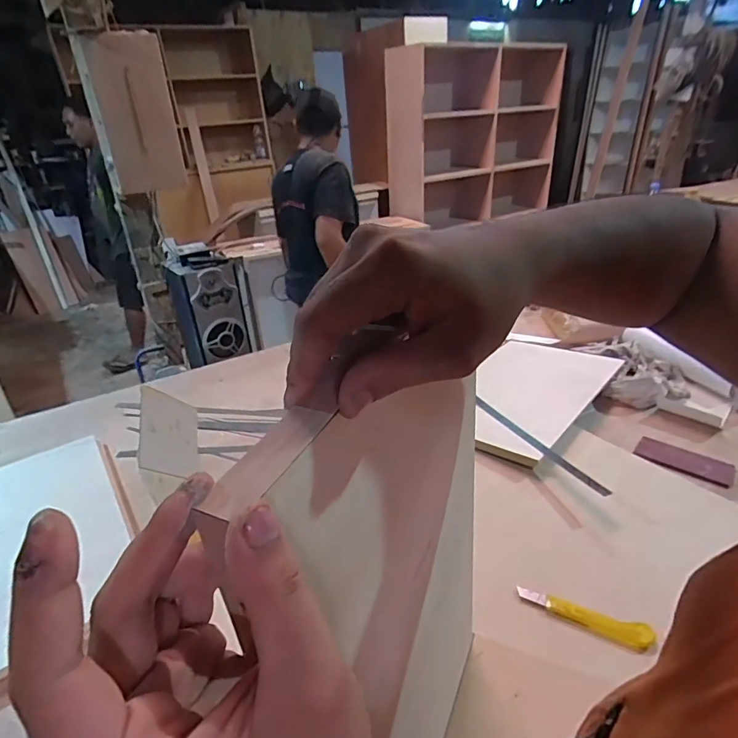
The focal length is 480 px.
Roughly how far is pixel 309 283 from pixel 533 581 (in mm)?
1399

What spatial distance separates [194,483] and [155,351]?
247.0cm

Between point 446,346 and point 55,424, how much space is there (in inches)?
51.08

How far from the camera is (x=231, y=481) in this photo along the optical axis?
0.18m

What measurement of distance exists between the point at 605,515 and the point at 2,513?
115.6 centimetres

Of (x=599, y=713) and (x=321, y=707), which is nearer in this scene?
(x=321, y=707)

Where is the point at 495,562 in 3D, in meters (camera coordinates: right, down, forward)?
(0.211, 0.322, 0.792)

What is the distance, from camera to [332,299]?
21.0 centimetres

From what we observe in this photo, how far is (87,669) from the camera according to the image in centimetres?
14.2

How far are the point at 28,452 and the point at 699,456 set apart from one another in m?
1.53

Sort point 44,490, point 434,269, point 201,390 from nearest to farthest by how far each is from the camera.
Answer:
point 434,269
point 44,490
point 201,390

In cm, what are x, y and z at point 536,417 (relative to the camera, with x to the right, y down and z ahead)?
(43.6, 12.8, 123.8)

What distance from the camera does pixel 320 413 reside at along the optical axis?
21.8 cm

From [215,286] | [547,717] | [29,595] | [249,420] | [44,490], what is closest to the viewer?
[29,595]

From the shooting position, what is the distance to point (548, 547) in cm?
81.8

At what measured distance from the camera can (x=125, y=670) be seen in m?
0.16

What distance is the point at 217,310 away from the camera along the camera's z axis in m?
2.05

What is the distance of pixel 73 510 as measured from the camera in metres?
0.94

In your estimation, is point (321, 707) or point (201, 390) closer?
point (321, 707)

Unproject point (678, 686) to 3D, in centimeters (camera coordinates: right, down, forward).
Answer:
(17.6, 18.0, 27.0)

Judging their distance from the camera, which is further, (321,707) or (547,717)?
(547,717)

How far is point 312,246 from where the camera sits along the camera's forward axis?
69.27 inches

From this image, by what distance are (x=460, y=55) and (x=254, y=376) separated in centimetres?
204.1
